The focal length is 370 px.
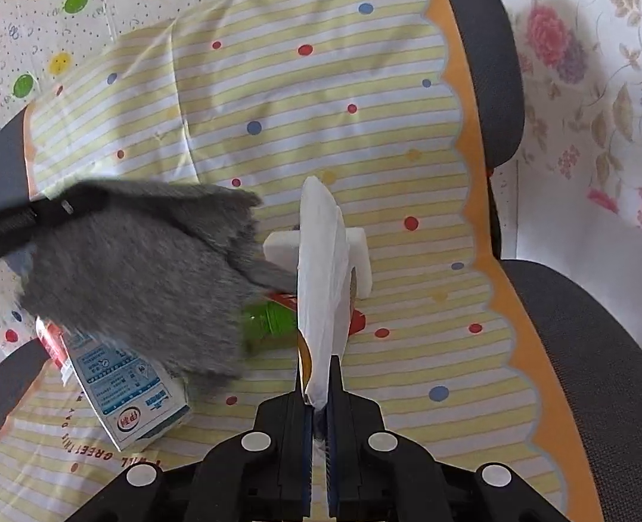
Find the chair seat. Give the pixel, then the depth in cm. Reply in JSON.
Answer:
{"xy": [461, 438], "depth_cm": 20.7}

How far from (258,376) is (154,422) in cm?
10.5

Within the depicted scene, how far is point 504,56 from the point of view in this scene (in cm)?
30.4

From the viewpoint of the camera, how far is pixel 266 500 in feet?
0.21

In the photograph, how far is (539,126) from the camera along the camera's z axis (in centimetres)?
58.4

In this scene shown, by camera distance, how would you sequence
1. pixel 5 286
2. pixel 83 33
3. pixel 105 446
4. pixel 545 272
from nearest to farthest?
pixel 105 446
pixel 545 272
pixel 83 33
pixel 5 286

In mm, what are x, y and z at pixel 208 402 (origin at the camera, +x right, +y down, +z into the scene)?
(-93, 118, 280)

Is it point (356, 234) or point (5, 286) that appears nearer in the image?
point (356, 234)

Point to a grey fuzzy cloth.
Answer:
(144, 276)

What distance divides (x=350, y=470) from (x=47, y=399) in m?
0.45

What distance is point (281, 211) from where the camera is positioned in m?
0.39

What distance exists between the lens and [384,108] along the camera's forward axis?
34.4 centimetres

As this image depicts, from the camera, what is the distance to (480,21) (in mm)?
296

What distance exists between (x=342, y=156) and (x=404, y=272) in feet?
0.46

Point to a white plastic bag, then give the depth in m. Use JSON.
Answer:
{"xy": [321, 289], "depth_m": 0.118}

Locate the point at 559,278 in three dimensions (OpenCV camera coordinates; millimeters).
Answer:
(231, 14, 302)

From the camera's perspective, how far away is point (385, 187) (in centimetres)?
37.6

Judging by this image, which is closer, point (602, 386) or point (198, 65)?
point (602, 386)

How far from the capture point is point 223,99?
13.81 inches

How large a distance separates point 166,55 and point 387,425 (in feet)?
1.38
